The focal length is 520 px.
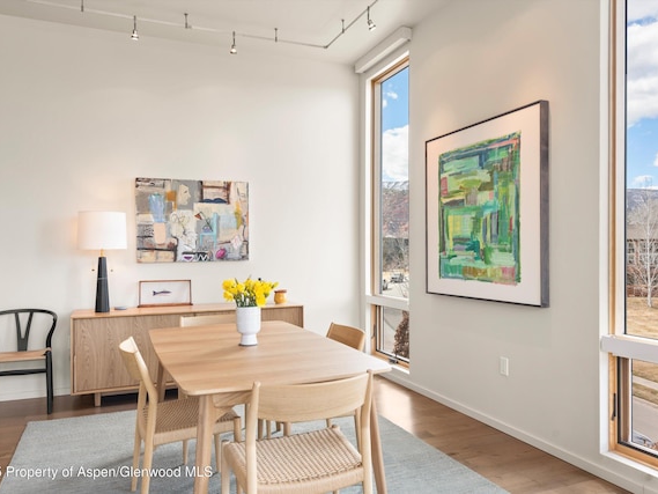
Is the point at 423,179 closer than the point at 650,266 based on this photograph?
No

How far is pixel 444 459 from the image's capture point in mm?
2964

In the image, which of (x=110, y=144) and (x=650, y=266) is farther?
(x=110, y=144)

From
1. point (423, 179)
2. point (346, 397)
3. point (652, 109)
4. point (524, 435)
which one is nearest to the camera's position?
point (346, 397)

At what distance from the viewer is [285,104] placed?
5102mm

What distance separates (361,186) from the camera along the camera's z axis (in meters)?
5.37

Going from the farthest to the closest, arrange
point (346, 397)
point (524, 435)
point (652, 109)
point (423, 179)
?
1. point (423, 179)
2. point (524, 435)
3. point (652, 109)
4. point (346, 397)

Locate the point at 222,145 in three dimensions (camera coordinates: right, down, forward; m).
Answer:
(-0.99, -0.95, 4.86)

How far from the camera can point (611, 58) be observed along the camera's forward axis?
2.74 meters

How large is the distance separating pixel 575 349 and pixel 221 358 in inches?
76.0

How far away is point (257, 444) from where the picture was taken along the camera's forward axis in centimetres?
206

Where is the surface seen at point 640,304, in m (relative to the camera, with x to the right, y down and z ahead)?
(1.59, 0.30, 2.66)

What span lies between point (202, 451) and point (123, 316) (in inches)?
94.6

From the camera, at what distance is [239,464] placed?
73.1 inches

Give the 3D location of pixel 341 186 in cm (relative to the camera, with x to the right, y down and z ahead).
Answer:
(13, -62, 534)

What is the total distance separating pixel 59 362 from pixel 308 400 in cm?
341

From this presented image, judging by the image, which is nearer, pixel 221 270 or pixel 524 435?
pixel 524 435

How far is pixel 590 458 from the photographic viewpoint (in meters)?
2.80

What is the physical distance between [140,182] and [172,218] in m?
0.41

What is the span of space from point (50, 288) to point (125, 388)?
108cm

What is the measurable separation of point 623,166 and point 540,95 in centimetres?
68

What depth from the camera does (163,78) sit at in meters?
4.65

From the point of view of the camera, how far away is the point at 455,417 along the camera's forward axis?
147 inches
